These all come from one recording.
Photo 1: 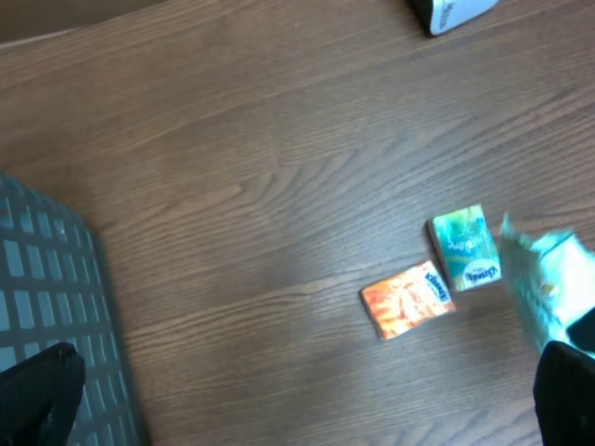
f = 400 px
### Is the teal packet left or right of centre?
right

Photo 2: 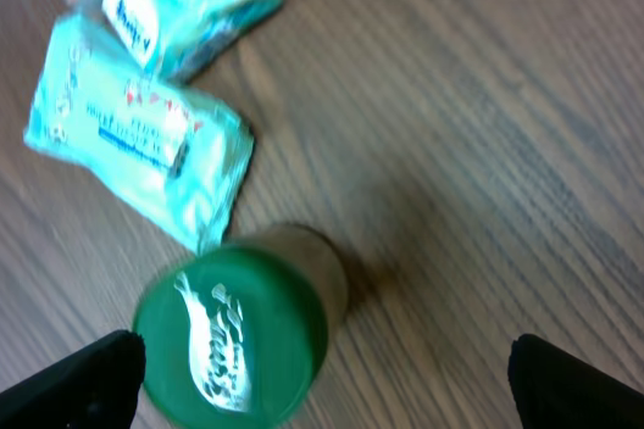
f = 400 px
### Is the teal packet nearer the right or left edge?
left

